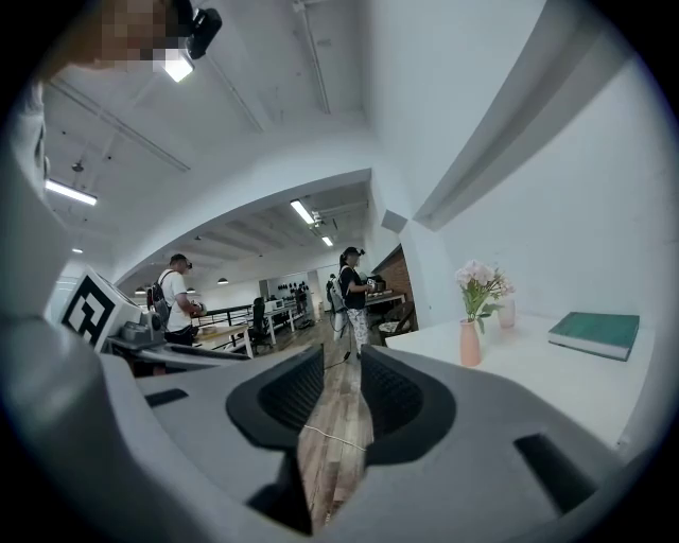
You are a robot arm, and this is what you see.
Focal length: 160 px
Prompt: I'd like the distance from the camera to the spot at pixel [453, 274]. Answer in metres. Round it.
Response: 1.0

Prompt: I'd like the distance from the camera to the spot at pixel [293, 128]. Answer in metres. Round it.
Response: 1.6

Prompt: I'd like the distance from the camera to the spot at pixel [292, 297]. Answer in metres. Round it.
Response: 4.7

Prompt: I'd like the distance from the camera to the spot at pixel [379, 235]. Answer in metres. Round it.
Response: 3.1

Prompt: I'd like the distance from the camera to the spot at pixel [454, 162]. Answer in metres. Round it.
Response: 0.6

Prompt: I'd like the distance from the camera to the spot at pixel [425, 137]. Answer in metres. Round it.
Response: 0.7

